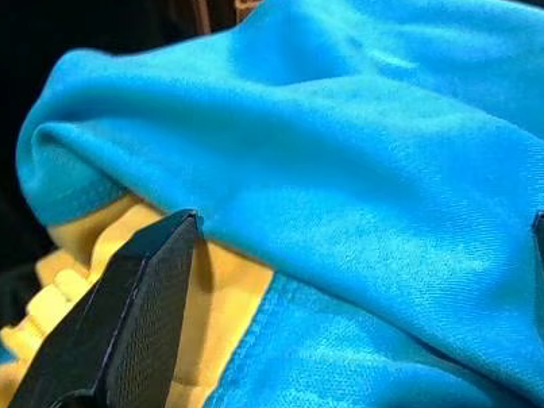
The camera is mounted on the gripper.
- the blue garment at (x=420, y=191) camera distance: 11 centimetres
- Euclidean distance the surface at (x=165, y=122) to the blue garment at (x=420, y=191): 6 centimetres
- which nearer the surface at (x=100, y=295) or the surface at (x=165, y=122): the surface at (x=100, y=295)
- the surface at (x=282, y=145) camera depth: 12 centimetres
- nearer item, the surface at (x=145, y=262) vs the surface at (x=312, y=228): the surface at (x=145, y=262)
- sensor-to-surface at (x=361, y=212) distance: 11 centimetres
